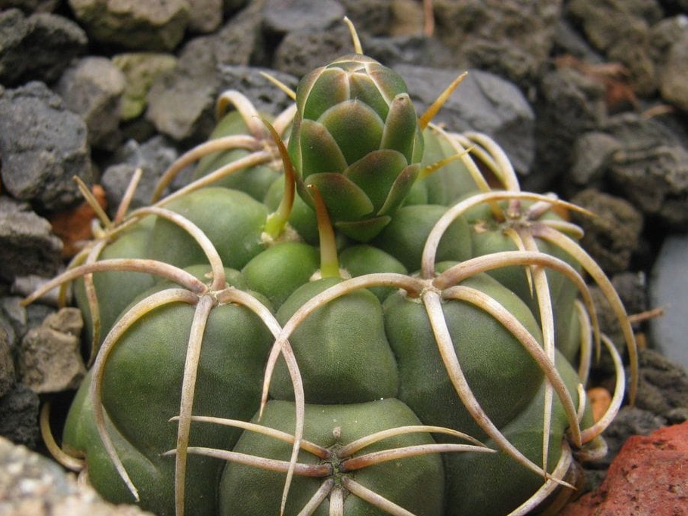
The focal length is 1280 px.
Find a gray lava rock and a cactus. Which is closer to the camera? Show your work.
Gray lava rock: at (18, 47), depth ≈ 18.4 cm
Cactus: at (339, 341), depth ≈ 13.4 cm
Depths: 13.4 < 18.4
Answer: cactus
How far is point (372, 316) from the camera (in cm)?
13.7
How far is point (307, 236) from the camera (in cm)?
14.9
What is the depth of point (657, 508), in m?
0.146
